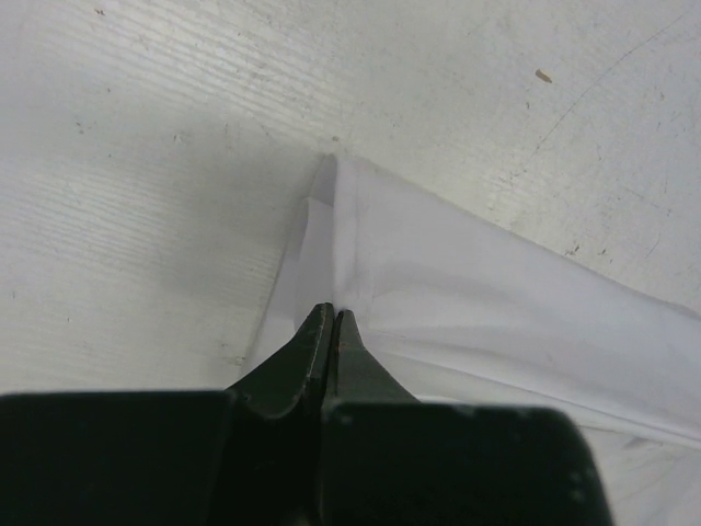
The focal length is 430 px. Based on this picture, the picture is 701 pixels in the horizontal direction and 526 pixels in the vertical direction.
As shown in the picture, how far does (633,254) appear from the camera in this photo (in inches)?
11.81

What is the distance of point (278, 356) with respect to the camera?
9.8cm

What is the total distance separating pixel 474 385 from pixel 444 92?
183mm

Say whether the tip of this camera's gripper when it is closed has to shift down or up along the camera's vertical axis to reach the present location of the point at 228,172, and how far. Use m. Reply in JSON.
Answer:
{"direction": "up", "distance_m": 0.063}

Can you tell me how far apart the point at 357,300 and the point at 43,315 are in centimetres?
15.4

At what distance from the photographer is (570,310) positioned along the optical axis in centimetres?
29.8

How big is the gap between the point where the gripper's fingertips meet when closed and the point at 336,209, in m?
0.09

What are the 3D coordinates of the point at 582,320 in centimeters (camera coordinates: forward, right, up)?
(30.4, 16.7, -3.7)

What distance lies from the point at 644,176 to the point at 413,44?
184 millimetres

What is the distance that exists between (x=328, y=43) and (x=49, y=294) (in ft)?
0.58

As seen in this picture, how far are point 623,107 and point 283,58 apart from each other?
20.7 centimetres

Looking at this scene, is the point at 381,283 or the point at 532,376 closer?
the point at 381,283

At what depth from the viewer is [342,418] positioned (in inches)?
1.27

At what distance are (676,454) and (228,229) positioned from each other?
1.469 feet

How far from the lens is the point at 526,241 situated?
0.886ft

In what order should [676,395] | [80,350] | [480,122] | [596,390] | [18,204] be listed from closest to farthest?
[18,204], [80,350], [480,122], [596,390], [676,395]

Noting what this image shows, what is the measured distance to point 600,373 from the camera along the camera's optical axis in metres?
0.32

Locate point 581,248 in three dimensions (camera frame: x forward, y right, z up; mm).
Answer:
(284, 155, 13)

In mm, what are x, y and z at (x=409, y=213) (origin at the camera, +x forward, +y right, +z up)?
(240, 34, 30)

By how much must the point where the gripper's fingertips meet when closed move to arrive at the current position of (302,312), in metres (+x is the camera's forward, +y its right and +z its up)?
(0.088, -0.020, -0.008)

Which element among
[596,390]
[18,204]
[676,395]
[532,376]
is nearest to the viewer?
[18,204]

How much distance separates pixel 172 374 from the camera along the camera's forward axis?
0.755 feet

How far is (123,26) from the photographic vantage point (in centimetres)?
17.6

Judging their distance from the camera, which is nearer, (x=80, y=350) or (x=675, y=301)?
(x=80, y=350)

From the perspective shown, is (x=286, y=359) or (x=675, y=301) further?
(x=675, y=301)

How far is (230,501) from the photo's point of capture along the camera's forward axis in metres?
0.04

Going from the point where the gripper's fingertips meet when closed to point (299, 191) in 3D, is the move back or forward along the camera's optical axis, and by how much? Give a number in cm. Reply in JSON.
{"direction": "forward", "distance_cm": 6.9}
